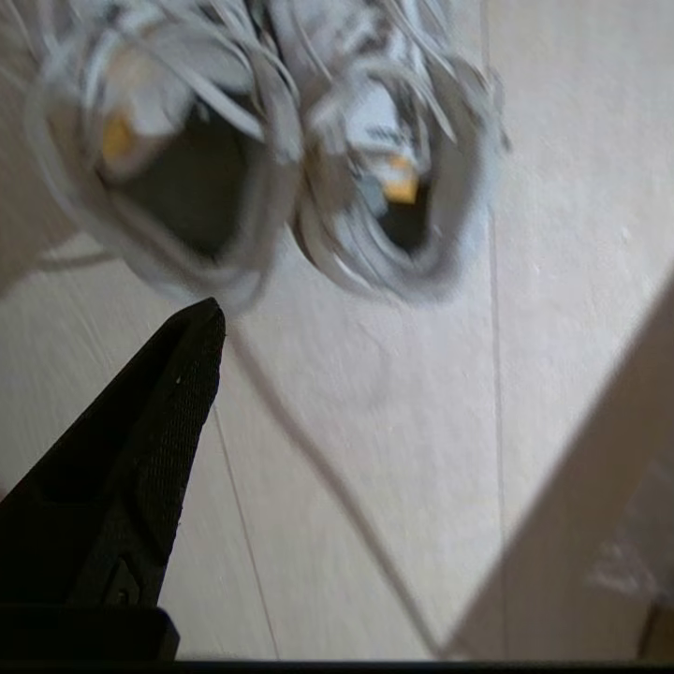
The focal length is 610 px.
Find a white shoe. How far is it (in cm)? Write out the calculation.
Pixel: (362, 204)
Opposite edges: (306, 155), (501, 130)
Apparent span = √((501 - 306)² + (155 - 130)²) = 197 px
Actual span ≈ 11.4 cm
Depth = focal length × actual span / apparent span = 610 × 11.4 / 197 = 35.3 cm
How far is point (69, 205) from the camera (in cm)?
31.2
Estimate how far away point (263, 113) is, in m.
0.315
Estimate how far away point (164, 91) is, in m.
0.300
